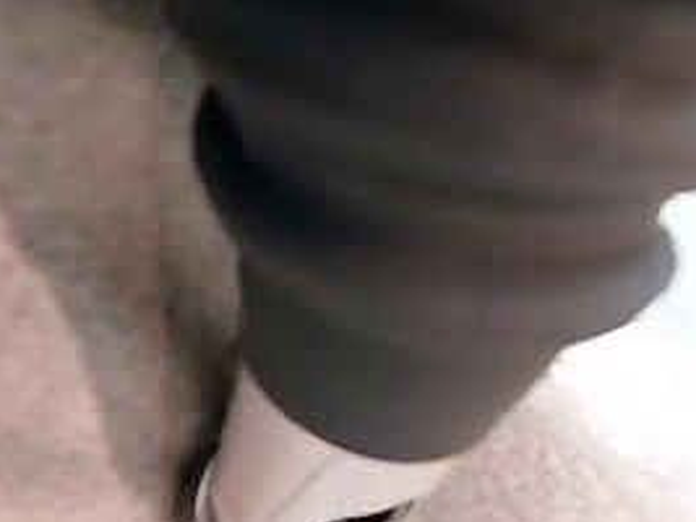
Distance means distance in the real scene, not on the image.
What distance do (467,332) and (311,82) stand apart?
0.02 meters

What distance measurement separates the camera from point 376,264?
0.07 meters

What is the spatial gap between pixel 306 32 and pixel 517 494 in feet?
0.23

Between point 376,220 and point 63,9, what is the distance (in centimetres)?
5.0

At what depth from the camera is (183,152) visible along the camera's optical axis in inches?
3.66

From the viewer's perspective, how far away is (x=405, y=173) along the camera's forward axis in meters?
0.06

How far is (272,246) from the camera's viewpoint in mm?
67

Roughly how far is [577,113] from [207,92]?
3.3 cm

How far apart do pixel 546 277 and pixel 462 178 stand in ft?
0.04

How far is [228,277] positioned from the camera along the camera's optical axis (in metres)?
0.09

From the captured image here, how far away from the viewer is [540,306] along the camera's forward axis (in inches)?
2.60

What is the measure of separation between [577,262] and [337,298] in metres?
0.02

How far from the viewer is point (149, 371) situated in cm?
9.1

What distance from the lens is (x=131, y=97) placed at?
0.09 meters

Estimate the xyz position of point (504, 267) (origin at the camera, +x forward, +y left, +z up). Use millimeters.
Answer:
(65, -12, -1)

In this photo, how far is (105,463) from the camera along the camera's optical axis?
0.282ft

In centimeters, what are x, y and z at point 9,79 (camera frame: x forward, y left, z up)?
(8.7, 3.8, 2.1)

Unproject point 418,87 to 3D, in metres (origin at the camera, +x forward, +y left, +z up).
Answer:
(0.059, -0.004, 0.012)
